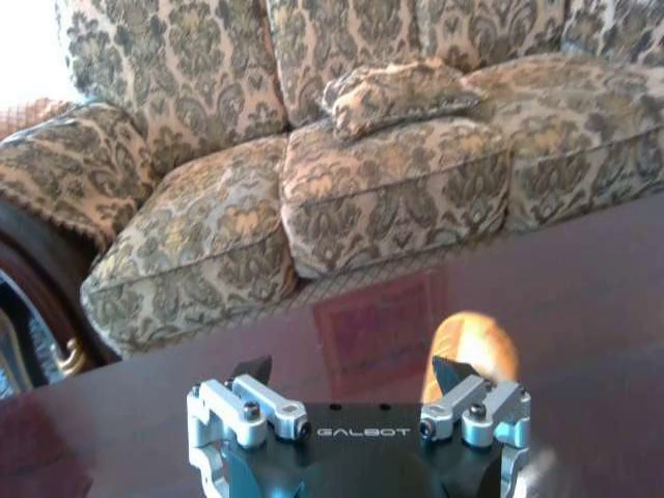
Prompt: From the camera, how far is pixel (x=640, y=193)? Use inches.
Response: 32.4 in.

Prompt: From the camera, how far is pixel (x=416, y=359)? Use inches.
Response: 14.5 in.

Prompt: From the camera, how far is pixel (x=591, y=311)? Use inches.
Response: 14.0 in.

Prompt: From the camera, how far is pixel (x=480, y=22)? Use inches.
Response: 48.3 in.

Prompt: From the camera, how far is pixel (x=624, y=84)? Use inches.
Response: 33.6 in.

Prompt: From the camera, how far is pixel (x=166, y=357)? Use inches.
Response: 18.1 in.

